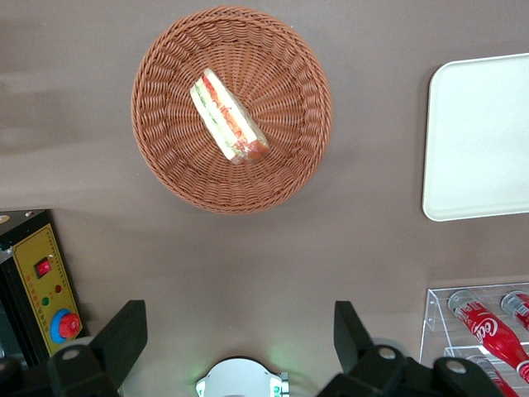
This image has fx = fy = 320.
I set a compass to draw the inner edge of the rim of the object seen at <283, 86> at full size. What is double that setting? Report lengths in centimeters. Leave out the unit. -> 27.1
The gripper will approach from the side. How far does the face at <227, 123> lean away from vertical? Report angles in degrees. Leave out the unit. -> 46
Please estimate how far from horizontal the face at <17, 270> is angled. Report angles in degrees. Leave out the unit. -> 83
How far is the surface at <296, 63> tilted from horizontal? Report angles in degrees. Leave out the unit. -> 65
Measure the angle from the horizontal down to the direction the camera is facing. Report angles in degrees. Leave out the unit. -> 71
